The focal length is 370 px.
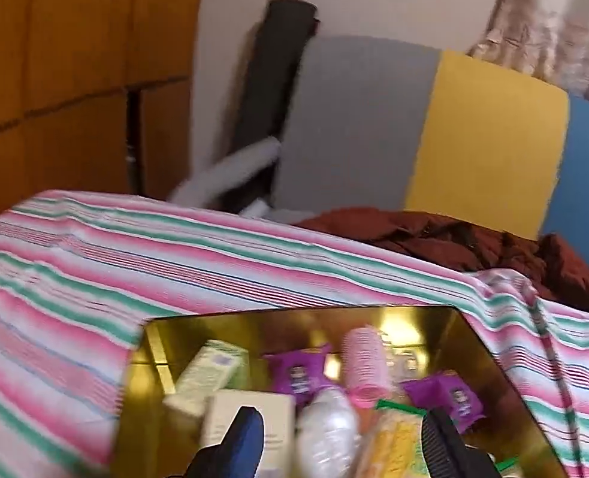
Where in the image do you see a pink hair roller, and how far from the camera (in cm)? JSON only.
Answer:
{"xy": [365, 365], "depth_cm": 26.7}

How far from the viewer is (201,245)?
48.2 centimetres

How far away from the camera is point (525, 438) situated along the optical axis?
194 mm

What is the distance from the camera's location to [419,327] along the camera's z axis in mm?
315

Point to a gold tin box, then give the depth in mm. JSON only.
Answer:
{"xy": [153, 341], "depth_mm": 275}

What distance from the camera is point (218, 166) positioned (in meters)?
0.817

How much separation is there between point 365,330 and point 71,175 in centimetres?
94.4

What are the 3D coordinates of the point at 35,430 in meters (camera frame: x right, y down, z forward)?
(-0.221, 0.139, 0.218)

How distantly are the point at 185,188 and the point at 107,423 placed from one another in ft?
1.765

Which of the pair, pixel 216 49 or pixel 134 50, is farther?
pixel 216 49

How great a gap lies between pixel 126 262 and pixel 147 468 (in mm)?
288

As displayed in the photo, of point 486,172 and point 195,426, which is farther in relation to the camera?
point 486,172

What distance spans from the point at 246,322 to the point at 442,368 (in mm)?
185

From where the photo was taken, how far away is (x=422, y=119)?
90.4 centimetres

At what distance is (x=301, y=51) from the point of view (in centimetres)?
104.9

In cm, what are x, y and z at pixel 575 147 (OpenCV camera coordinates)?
(74.1, -29.8, 77.5)

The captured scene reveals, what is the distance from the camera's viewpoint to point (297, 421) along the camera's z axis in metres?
0.212

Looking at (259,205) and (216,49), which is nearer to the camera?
(259,205)

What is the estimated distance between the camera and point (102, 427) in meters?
0.233

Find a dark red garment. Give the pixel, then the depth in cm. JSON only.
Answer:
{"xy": [470, 245], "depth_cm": 66.8}
